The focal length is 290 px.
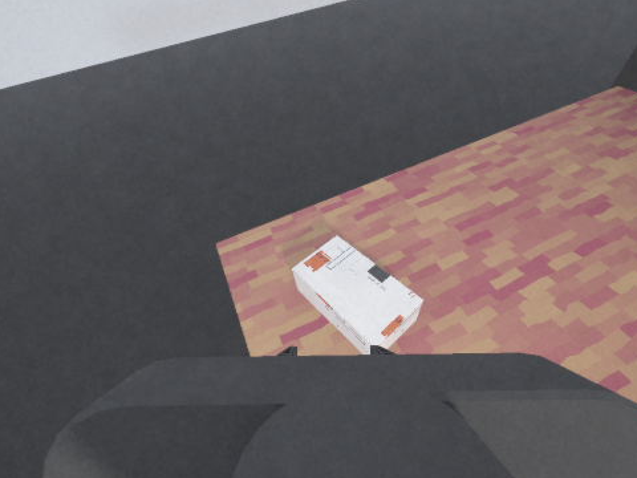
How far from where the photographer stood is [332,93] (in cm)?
228.4

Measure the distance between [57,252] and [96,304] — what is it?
473 millimetres

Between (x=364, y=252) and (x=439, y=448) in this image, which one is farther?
(x=364, y=252)

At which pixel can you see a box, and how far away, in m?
(356,295), 0.359 m

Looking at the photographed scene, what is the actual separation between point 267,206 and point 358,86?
1.403m

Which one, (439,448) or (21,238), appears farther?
(21,238)

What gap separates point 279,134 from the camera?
77.38 inches

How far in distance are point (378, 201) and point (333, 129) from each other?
5.025ft

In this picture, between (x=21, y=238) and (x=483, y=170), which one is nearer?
(x=483, y=170)

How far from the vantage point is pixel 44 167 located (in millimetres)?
2001

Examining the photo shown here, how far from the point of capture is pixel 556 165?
0.561m

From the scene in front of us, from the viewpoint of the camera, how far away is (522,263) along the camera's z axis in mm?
429

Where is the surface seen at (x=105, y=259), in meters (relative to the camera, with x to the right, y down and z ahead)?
(-1.004, 0.098, 1.377)

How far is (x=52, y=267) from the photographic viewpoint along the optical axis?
1.378 meters

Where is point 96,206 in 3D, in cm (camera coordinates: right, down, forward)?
(-125.2, -18.2, 165.7)

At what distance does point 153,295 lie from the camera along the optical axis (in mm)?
1213

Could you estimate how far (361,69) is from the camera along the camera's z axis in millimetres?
2521

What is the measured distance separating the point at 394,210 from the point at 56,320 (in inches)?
56.05
